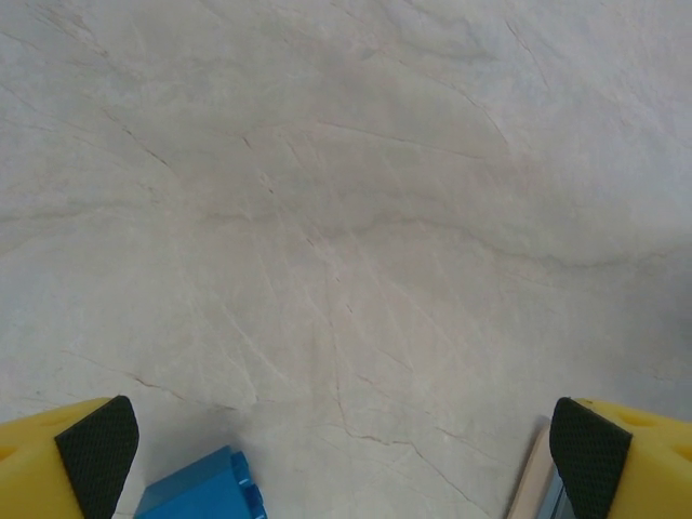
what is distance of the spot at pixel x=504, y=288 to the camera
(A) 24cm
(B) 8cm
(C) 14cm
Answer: A
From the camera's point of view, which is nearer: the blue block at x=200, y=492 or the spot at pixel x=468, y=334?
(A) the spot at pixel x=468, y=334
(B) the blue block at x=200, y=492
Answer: B
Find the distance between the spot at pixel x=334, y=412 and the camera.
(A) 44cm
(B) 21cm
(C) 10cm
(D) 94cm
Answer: B
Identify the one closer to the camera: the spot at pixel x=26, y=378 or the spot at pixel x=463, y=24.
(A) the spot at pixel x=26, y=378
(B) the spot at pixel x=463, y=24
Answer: A
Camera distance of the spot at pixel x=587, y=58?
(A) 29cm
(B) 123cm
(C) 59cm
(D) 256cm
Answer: A
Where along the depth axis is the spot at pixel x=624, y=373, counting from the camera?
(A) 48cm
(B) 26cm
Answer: B
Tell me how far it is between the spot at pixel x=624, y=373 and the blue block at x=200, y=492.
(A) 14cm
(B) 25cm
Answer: B
